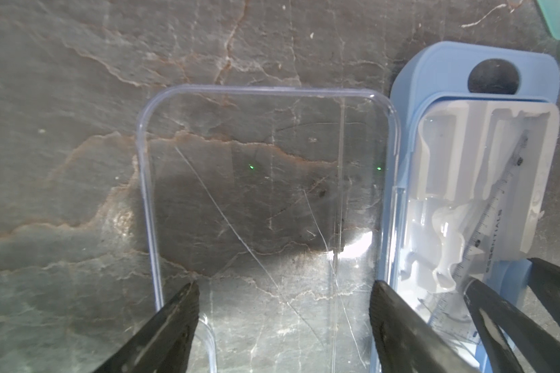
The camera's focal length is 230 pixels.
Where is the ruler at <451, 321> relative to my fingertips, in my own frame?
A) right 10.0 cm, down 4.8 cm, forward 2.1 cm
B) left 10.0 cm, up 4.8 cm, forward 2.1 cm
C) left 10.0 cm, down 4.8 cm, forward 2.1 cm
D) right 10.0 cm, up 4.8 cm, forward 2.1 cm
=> A
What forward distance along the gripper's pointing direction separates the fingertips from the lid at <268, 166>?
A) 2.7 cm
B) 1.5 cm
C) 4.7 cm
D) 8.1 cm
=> A
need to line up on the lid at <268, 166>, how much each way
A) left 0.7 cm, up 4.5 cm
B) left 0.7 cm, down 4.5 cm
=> A
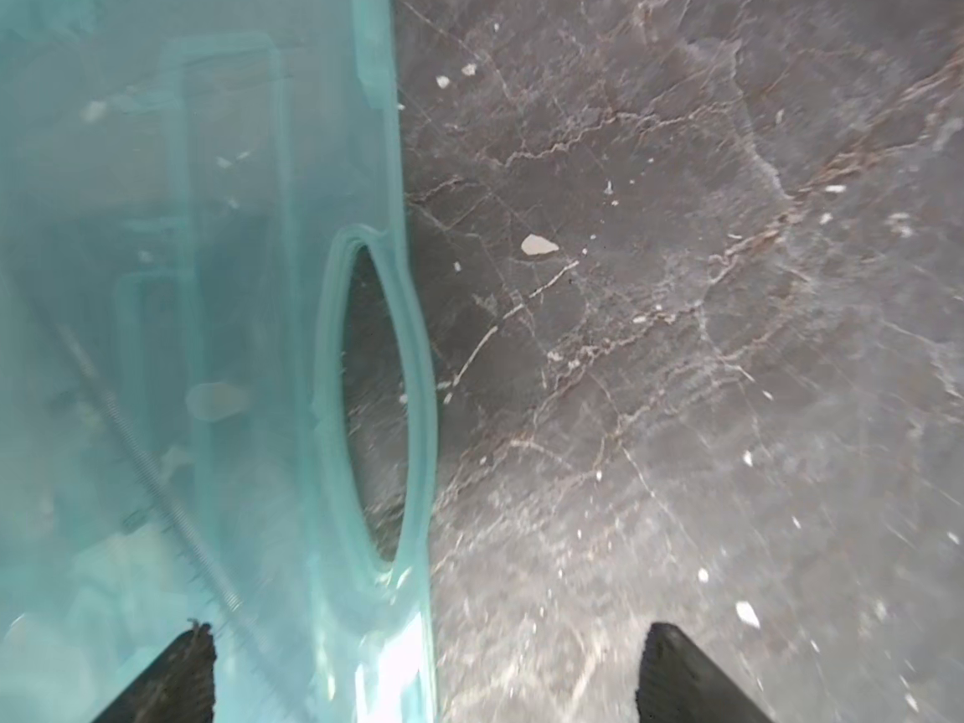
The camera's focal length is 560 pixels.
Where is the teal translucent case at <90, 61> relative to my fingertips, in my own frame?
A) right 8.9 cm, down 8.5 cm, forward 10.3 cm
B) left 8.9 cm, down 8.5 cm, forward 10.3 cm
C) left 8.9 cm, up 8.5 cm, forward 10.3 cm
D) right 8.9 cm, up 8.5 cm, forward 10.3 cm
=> C
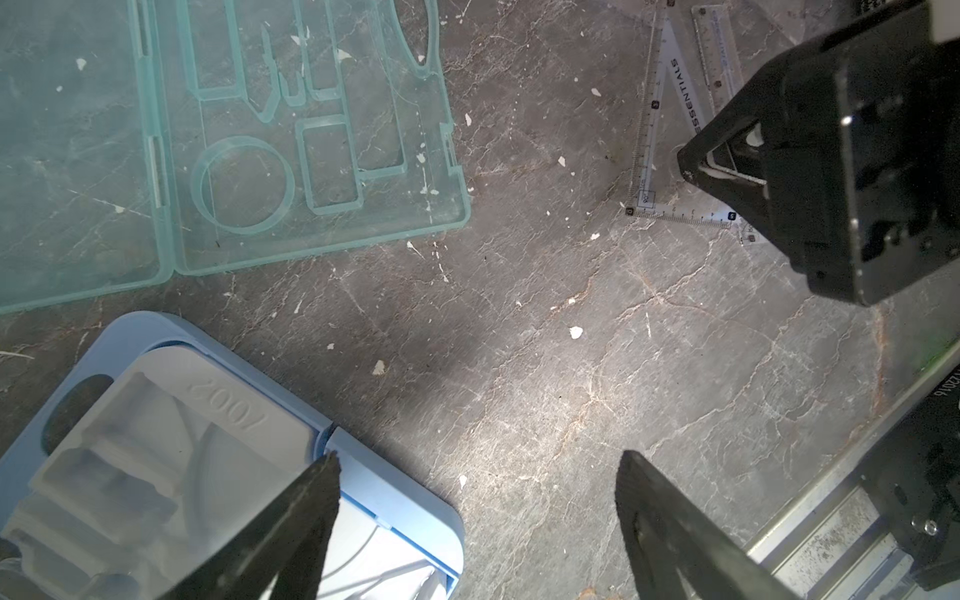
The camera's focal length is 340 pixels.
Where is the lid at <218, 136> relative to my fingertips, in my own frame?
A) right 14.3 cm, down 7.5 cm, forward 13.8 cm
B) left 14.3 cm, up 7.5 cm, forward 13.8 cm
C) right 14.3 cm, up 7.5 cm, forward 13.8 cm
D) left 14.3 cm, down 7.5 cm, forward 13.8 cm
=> B
